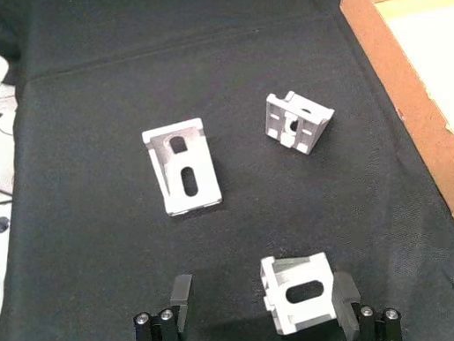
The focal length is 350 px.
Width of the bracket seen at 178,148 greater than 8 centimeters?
nope

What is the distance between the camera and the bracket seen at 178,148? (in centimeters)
23.1 centimeters

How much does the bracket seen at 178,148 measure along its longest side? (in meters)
0.054 meters

